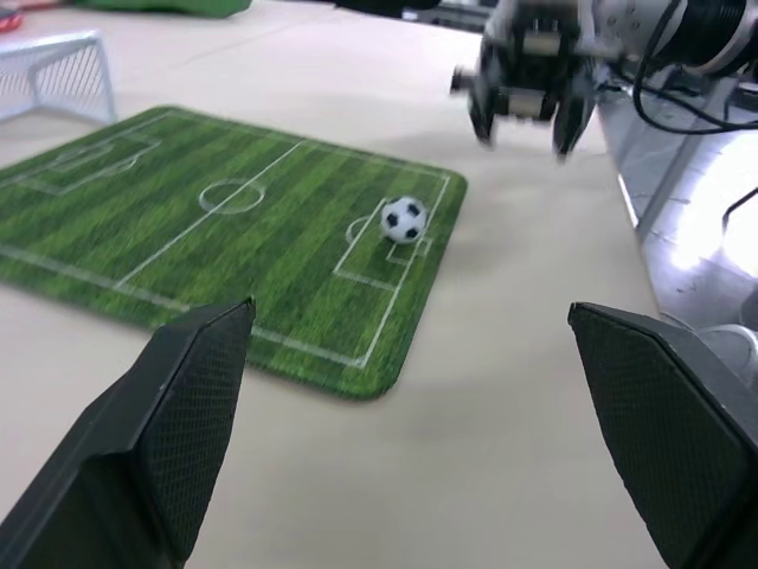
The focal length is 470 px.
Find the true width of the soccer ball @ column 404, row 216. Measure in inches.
The soccer ball @ column 404, row 216: about 0.9 in.

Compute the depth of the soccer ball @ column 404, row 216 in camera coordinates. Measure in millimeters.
Maybe 217 mm.

